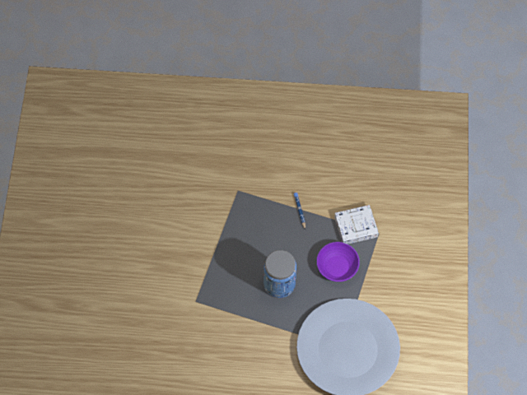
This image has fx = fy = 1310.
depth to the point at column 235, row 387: 3.15 m.
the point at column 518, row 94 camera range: 4.19 m.
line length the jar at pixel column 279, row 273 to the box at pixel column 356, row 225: 0.28 m.
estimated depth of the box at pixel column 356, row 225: 3.30 m.
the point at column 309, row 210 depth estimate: 3.35 m.
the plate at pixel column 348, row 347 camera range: 3.18 m.
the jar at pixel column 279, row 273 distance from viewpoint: 3.13 m.
